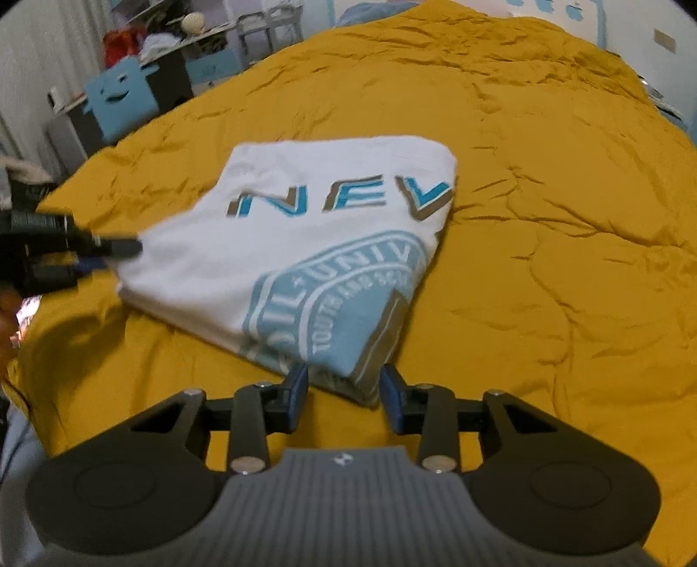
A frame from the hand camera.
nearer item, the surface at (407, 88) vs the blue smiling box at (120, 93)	surface at (407, 88)
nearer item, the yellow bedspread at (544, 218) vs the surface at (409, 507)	surface at (409, 507)
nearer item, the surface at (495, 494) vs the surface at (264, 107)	surface at (495, 494)
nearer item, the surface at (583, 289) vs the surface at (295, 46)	surface at (583, 289)
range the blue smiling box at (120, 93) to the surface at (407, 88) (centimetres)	171.5
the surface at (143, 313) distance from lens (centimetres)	25.1
